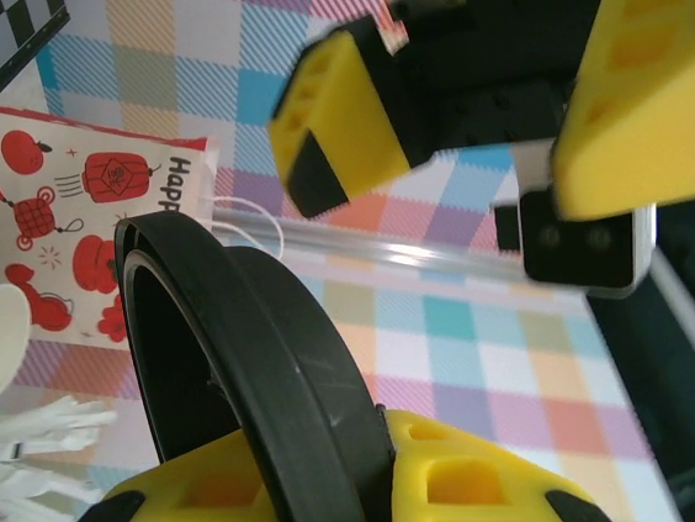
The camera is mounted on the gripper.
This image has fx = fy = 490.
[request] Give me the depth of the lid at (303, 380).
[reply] Close to 6.2 centimeters.
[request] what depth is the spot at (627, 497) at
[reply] I'd estimate 68.8 centimeters.
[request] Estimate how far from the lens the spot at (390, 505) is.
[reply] Approximately 6.4 centimeters.
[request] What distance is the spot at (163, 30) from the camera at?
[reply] Somewhere near 62.9 centimeters.
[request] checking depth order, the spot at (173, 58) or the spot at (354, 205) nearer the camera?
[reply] It looks like the spot at (173, 58) is nearer.
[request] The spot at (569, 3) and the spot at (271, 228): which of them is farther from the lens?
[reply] I think the spot at (271, 228).
